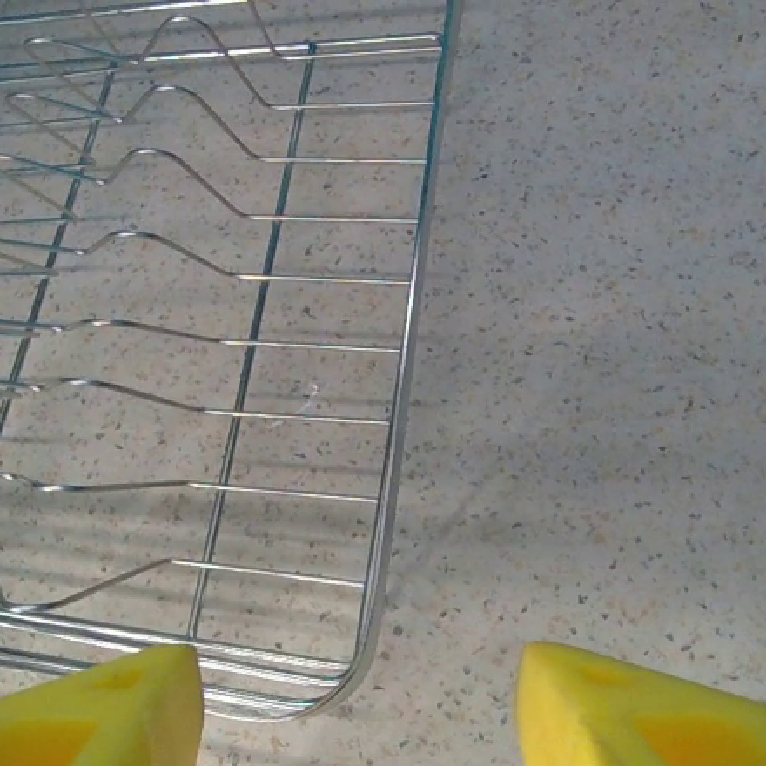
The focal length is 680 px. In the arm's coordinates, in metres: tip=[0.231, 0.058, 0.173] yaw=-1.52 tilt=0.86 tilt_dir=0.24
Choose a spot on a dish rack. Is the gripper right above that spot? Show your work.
Dish rack: pixel (103, 335)
Going straight down, the gripper lands at: (452, 687)
Gap right in the picture ≈ -0.157 m
Gap up in the picture ≈ 0.160 m
Picture right, in the arm's axes = (cos(yaw), sin(yaw)) = (cos(-1.52), sin(-1.52)) = (0.051, -0.999)
Picture up, in the arm's axes = (-sin(yaw), cos(yaw)) = (0.999, 0.051)
Move = gap right × picture right + gap up × picture up = -0.157 × (0.051, -0.999) + 0.160 × (0.999, 0.051) = (0.152, 0.165) m
Target = tip + move = (0.231, 0.058) + (0.152, 0.165) = (0.383, 0.223) m
Length of the move = √(0.152² + 0.165²) = 0.224 m
Lined up (within 0.02 m)? 0.224 ≥ 0.02, so no
